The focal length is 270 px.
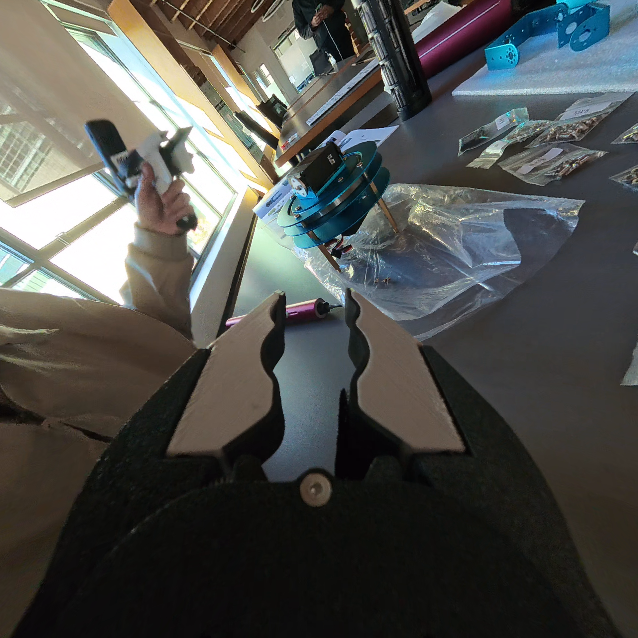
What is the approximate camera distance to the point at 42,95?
197.5 cm

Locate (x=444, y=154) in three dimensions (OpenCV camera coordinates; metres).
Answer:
(0.146, -0.191, 0.311)

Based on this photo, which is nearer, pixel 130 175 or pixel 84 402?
pixel 84 402

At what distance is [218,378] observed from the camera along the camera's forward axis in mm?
81

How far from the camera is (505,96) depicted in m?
0.308

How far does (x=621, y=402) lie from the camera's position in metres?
0.106

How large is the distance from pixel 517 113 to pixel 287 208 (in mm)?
249

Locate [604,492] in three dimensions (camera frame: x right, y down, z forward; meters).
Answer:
(0.102, 0.062, 0.096)

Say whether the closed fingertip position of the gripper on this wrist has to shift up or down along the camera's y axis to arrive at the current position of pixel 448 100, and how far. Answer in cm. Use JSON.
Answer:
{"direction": "up", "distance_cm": 31.6}

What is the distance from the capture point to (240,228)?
11.954 ft

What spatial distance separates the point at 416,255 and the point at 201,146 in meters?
5.268

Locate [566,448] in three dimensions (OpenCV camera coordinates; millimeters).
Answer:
(100, 52, 108)

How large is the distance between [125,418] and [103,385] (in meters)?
0.044

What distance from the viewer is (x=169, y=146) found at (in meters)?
0.434

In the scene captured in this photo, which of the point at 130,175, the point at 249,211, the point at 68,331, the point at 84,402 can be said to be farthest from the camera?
the point at 249,211

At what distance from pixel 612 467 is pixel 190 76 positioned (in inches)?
213.04

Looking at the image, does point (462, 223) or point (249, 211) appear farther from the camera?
point (249, 211)

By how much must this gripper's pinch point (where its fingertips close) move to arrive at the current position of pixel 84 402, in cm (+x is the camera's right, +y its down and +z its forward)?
(-24.0, 10.1, 12.3)

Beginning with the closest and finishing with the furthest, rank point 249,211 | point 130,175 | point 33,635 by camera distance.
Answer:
point 33,635
point 130,175
point 249,211

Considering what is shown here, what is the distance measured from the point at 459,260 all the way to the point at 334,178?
0.138 meters

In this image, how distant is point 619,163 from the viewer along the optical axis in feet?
0.556

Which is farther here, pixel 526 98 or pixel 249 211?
pixel 249 211

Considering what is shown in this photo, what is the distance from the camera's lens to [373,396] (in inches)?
2.97

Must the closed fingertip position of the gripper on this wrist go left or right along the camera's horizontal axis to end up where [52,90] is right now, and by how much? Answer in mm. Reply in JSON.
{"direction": "left", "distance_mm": 2080}

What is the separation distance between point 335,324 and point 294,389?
67 millimetres

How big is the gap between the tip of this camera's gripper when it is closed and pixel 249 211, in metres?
4.510

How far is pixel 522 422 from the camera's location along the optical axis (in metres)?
0.121
